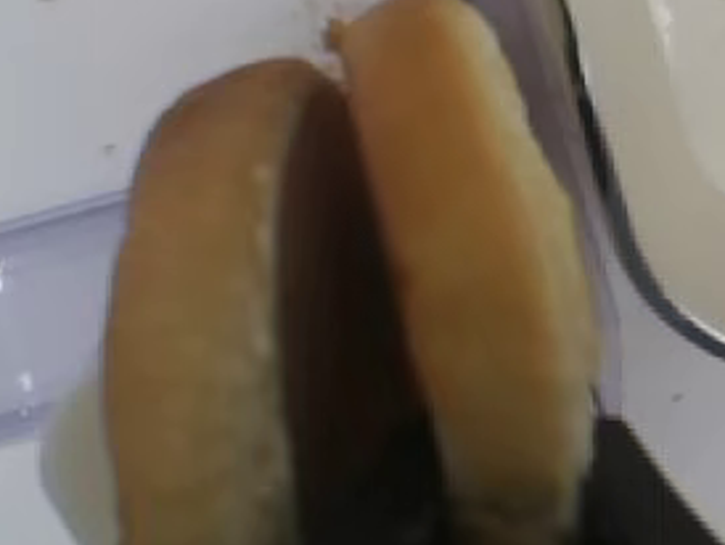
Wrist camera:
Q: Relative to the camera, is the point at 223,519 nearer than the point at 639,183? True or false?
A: true
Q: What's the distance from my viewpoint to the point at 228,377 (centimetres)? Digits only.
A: 10.3
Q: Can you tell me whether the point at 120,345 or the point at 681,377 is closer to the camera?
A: point at 120,345
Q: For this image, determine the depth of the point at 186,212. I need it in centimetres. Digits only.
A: 10.9
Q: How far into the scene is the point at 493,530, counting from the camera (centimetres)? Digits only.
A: 9.9
